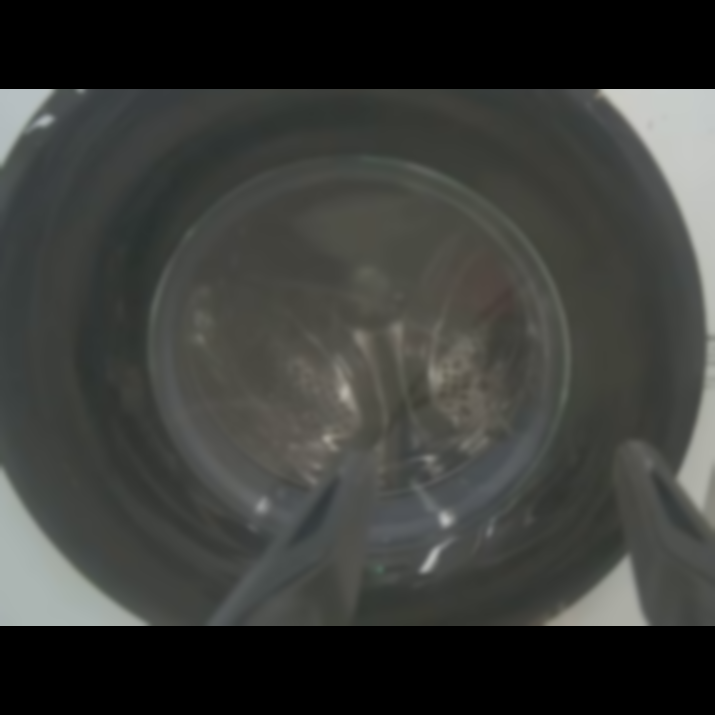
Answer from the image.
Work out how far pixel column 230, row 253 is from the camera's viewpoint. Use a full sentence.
Judging by eye, pixel column 230, row 253 is 0.469 m from the camera.
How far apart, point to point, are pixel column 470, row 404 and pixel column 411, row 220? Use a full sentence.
The estimated distance from pixel column 411, row 220 to pixel column 470, row 404 is 0.163 m.
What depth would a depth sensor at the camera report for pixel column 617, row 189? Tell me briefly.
Pixel column 617, row 189 sits 0.381 m from the camera.
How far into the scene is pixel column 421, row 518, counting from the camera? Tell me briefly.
The depth of pixel column 421, row 518 is 0.519 m.
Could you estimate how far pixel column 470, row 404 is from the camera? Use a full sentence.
Measured from the camera, pixel column 470, row 404 is 0.509 m away.
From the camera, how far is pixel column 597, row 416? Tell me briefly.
The depth at pixel column 597, row 416 is 0.455 m.
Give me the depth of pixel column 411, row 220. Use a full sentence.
The distance between the lens and pixel column 411, row 220 is 0.453 m.
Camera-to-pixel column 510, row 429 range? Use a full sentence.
In camera coordinates, pixel column 510, row 429 has a depth of 0.503 m.
